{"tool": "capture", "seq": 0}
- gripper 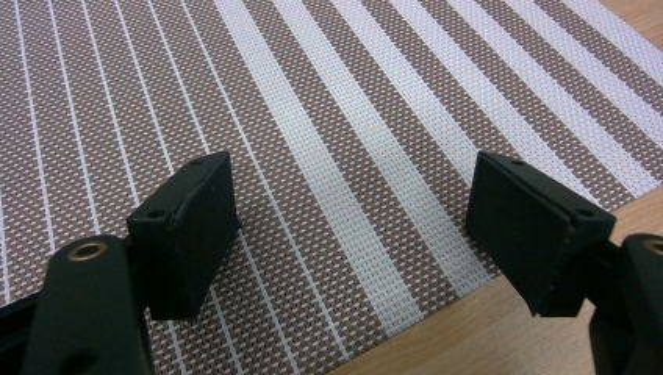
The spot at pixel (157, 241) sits 0.064 m from the camera.
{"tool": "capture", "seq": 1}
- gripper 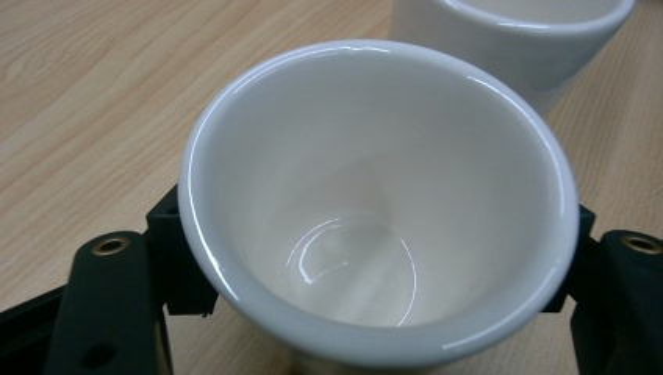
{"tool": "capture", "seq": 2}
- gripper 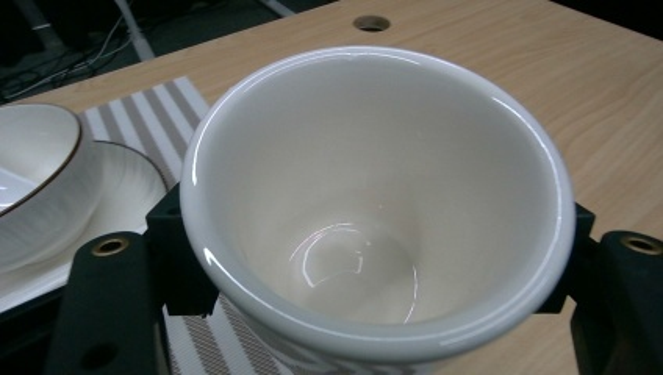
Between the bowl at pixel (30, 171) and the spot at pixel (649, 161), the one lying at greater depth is the spot at pixel (649, 161).
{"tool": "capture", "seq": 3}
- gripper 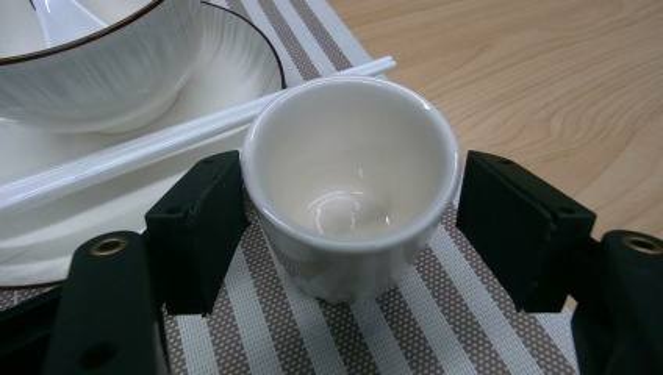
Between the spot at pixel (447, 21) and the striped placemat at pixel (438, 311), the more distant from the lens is the spot at pixel (447, 21).
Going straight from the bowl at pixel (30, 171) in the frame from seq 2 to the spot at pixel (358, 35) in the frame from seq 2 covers 0.359 m.
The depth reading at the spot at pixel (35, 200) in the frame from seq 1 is 0.128 m.
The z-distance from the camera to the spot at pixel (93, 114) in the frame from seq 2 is 0.332 m.
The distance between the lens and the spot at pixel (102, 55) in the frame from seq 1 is 0.173 m.
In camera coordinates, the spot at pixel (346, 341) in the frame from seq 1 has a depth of 0.044 m.
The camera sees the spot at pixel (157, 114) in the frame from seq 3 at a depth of 0.179 m.
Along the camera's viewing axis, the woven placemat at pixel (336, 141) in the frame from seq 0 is 0.115 m out.
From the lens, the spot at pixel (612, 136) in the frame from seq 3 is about 0.189 m away.
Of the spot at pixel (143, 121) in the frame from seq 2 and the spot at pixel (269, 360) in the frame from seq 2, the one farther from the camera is the spot at pixel (143, 121) in the frame from seq 2.
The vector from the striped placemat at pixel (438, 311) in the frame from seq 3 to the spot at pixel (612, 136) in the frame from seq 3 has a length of 0.147 m.
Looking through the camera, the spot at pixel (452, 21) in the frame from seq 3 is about 0.248 m away.
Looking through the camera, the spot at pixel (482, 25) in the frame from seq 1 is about 0.082 m away.
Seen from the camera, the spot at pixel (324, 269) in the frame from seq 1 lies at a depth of 0.104 m.
